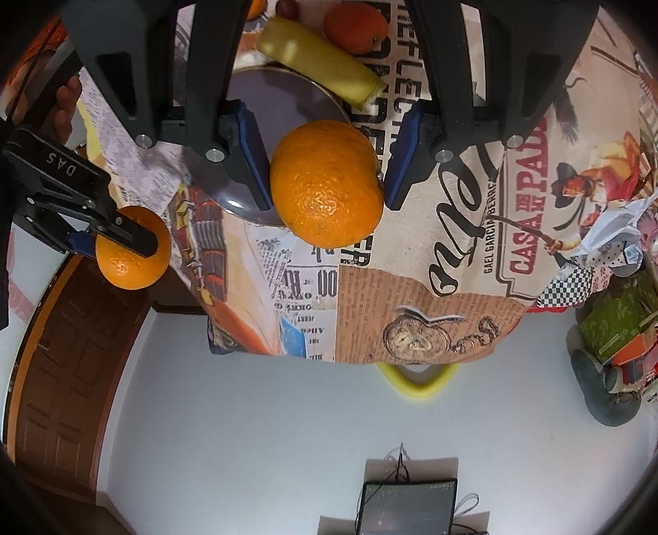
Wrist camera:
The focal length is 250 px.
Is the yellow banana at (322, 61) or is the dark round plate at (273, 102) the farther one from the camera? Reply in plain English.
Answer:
The dark round plate, I'd say.
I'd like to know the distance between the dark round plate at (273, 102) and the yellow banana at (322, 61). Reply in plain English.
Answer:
They're about 7.3 cm apart.
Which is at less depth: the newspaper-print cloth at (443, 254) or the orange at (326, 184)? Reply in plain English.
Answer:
The orange is nearer the lens.
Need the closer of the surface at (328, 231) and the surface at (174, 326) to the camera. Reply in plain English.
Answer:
The surface at (328, 231) sits closer.
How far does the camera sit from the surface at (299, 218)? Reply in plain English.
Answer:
Approximately 10.6 cm.
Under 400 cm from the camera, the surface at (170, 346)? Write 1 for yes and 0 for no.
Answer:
1
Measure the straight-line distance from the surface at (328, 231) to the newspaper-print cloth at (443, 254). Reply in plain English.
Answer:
Roughly 23.0 cm in a straight line.
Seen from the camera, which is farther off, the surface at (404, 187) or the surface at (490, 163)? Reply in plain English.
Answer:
The surface at (490, 163), it's more distant.
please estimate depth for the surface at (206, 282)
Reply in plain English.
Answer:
I'd say 43.5 cm.
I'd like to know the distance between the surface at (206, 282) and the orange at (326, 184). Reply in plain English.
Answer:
Just about 41.3 cm.
